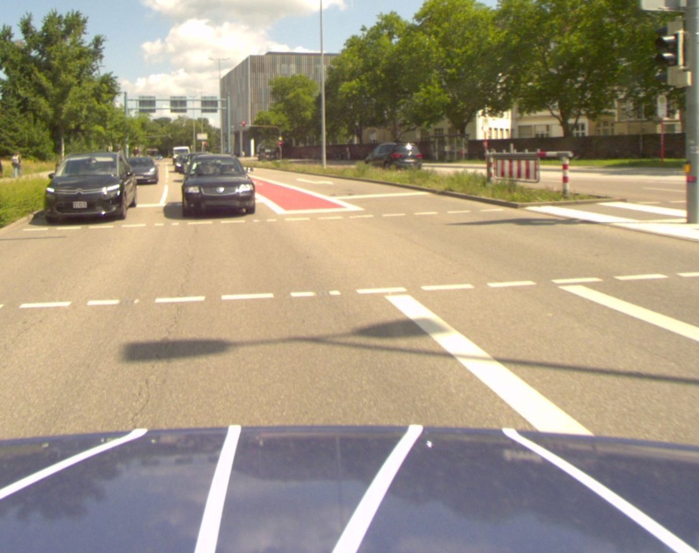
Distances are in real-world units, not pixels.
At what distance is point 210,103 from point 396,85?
21.5 m

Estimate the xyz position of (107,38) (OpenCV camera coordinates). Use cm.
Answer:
(-2940, -2848, 5725)

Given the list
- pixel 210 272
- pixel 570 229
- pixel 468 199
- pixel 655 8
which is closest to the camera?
pixel 210 272

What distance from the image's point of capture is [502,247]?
30.2 ft

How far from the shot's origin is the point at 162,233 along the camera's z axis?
415 inches

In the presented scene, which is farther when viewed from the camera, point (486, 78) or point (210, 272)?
point (486, 78)

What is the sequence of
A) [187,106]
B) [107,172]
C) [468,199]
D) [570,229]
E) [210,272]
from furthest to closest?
[187,106] > [468,199] > [107,172] > [570,229] > [210,272]

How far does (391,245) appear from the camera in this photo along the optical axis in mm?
9323

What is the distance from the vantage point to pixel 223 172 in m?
14.5

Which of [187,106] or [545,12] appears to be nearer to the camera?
[545,12]

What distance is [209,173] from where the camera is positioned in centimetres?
1446

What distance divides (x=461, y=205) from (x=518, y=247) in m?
5.72

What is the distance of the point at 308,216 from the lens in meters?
13.0

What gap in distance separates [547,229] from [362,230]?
3303mm

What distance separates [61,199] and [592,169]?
92.9 ft

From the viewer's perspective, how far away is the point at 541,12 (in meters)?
47.7

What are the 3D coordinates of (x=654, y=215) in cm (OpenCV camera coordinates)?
(584, -135, 1212)

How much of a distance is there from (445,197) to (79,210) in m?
10.0

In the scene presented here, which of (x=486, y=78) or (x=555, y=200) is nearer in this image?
(x=555, y=200)

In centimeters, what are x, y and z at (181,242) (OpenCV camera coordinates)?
(-311, -58, 954)

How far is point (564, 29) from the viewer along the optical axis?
48.5 m

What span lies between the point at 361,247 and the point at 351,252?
378 mm

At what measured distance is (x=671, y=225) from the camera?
11.1 meters
